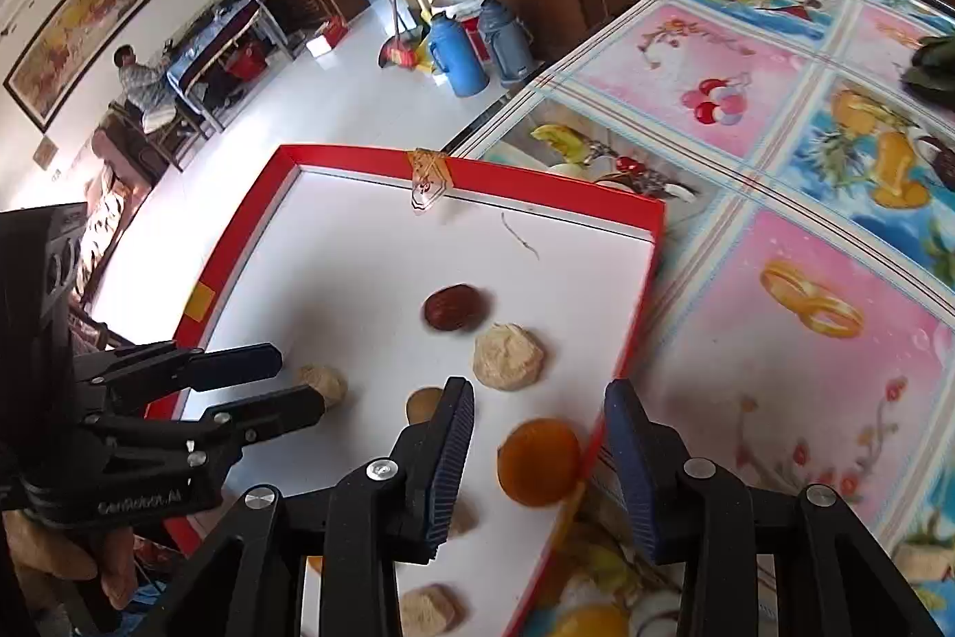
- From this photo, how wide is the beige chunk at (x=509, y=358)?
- 2.8 cm
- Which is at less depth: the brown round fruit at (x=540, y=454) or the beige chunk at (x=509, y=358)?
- the brown round fruit
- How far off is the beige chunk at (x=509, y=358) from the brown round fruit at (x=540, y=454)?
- 4.2 cm
